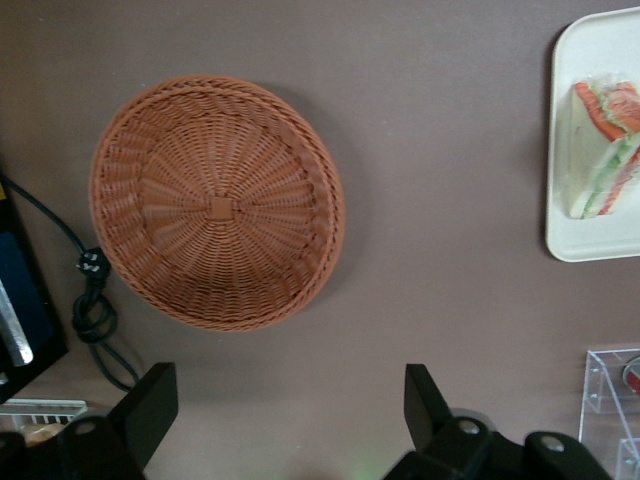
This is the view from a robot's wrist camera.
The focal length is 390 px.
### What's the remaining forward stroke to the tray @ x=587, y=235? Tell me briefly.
Around 11.9 in to go.

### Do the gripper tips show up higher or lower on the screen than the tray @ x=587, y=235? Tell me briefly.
In the image, the gripper tips appear lower than the tray @ x=587, y=235.

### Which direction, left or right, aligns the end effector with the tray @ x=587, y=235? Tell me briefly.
right

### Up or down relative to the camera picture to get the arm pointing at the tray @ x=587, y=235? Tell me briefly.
Head up to aim at the tray @ x=587, y=235.

